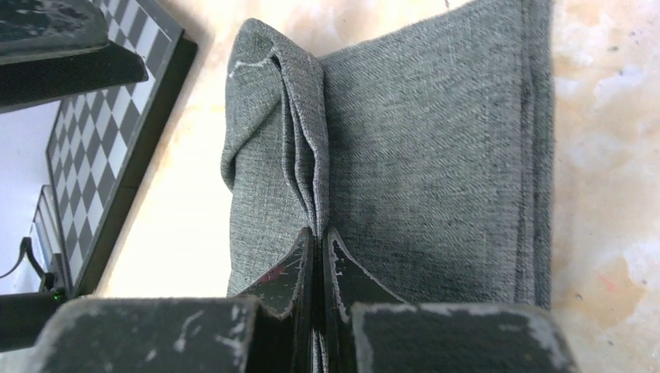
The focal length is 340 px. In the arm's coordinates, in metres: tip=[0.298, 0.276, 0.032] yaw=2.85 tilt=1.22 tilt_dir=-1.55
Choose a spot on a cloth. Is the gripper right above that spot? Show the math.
Cloth: at (388, 141)
Where the gripper would land: (333, 236)
Gap right in the image ≈ 0.032 m
Gap up in the image ≈ 0.037 m
Image right, in the arm's axes = (cos(yaw), sin(yaw)) = (cos(2.85), sin(2.85)) = (-0.958, 0.287)
Image up, in the arm's axes = (-sin(yaw), cos(yaw)) = (-0.287, -0.958)
Move = gap right * image right + gap up * image up = 0.032 * (-0.958, 0.287) + 0.037 * (-0.287, -0.958) = (-0.041, -0.026) m
Target = tip + move = (0.298, 0.276) + (-0.041, -0.026) = (0.257, 0.250) m
Length of the move = sqrt((-0.041)^2 + (-0.026)^2) = 0.049 m
Lined up (within 0.02 m)? 0.049 >= 0.02, so no
